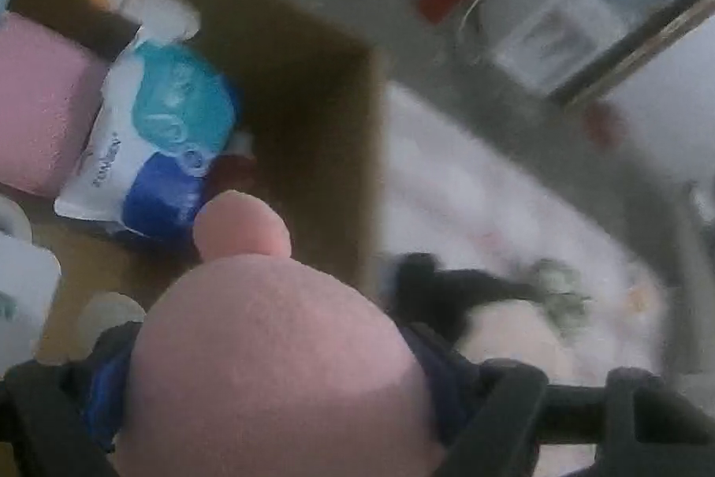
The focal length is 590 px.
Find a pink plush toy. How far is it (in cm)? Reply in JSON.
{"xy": [271, 379], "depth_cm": 10.5}
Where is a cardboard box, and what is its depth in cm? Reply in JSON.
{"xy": [310, 87], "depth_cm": 38.1}
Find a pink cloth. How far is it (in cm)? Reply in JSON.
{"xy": [17, 119], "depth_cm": 30.3}
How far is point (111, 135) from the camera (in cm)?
30.8
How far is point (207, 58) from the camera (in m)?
0.38
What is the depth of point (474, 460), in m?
0.07
